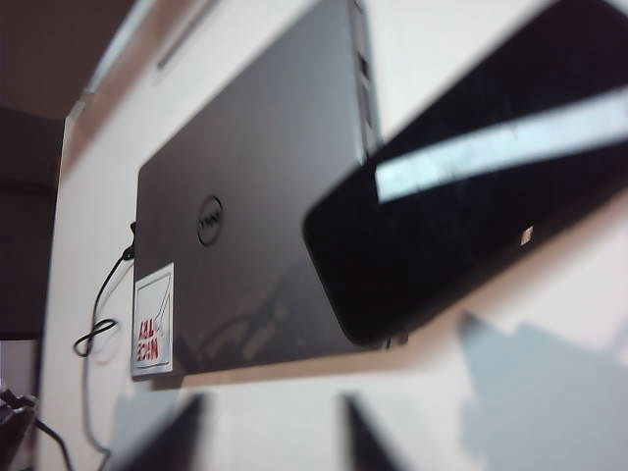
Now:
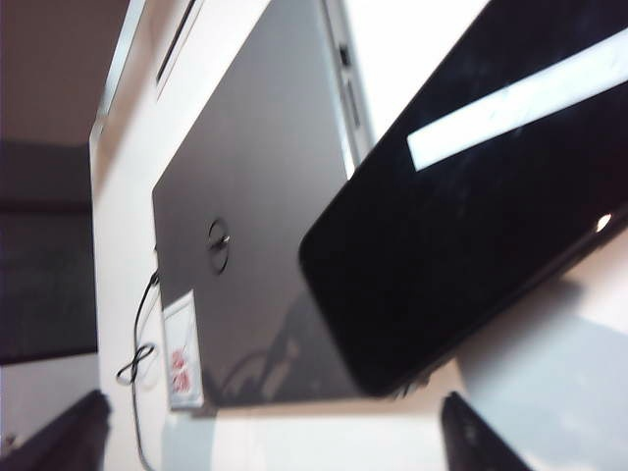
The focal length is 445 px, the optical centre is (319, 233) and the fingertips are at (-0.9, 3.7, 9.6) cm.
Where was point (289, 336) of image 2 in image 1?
[278, 300]
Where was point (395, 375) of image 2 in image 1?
[385, 324]
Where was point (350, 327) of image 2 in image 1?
[347, 286]
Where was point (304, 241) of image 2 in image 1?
[311, 211]
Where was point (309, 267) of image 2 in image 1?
[312, 235]
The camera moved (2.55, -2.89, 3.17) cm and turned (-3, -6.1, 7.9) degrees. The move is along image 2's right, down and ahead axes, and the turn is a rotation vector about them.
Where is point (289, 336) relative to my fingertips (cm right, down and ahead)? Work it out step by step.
Match in image 1: (278, 300)
Lens distortion: small
Corrected for the turn = (278, 300) rotated by (3, 6.1, -7.9) degrees = (333, 278)
Parallax in y = 278 - 336 = -58 px
Pixels from centre = 278 - 233 = 45 px
Depth = (focal length * move down - pixels from centre * move ahead) / parallax = (445 * (-2.89) - 45 * 3.17) / (-58) = (-1286.05 - 142.65) / (-58) = -1428.7 / (-58) = 24.6 cm
Right of the camera = (x - centre x) * depth / focal length = (289 - 319) * 24.6 / 445 = -1.7 cm
Down from the camera = (y - centre y) * depth / focal length = (336 - 233) * 24.6 / 445 = 5.7 cm
From the fingertips = (right, down, depth) - fingertips = (-1.7, 5.7, 24.6) - (-0.9, 3.7, 9.6) = (-0.8, 2.0, 15.0) cm
Between the fingers? no
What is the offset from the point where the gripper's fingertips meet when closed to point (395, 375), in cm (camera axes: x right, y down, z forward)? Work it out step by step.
Match in image 1: (385, 324)
Lens distortion: small
Corrected for the turn = (385, 324) rotated by (3, 6.1, -7.9) degrees = (444, 289)
Parallax in y = 289 - 375 = -86 px
Pixels from centre = 289 - 233 = 56 px
Depth = (focal length * move down - pixels from centre * move ahead) / parallax = (445 * (-2.89) - 56 * 3.17) / (-86) = (-1286.05 - 177.52) / (-86) = -1463.57 / (-86) = 17.0 cm
Right of the camera = (x - centre x) * depth / focal length = (395 - 319) * 17.0 / 445 = 2.9 cm
Down from the camera = (y - centre y) * depth / focal length = (375 - 233) * 17.0 / 445 = 5.4 cm
From the fingertips = (right, down, depth) - fingertips = (2.9, 5.4, 17.0) - (-0.9, 3.7, 9.6) = (3.8, 1.7, 7.4) cm
Between the fingers? no
